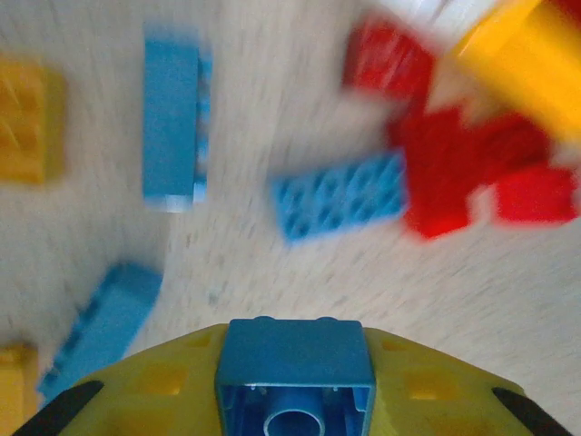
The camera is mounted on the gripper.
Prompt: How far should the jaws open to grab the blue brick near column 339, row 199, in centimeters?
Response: My estimate is 3.0 cm.

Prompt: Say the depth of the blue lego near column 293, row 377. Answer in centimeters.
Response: Estimated at 6.8 cm.

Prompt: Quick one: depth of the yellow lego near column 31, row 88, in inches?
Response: Roughly 5.1 in.

